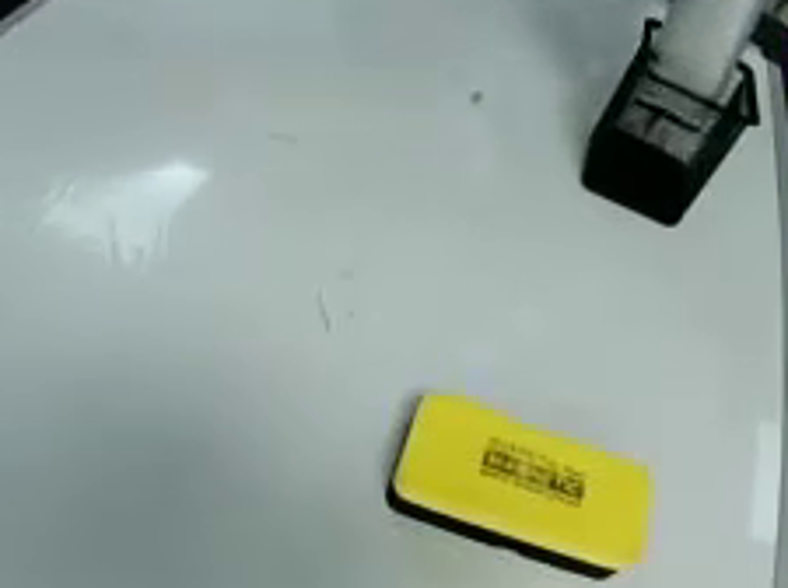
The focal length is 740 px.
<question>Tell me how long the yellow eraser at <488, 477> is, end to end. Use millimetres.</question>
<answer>109</answer>
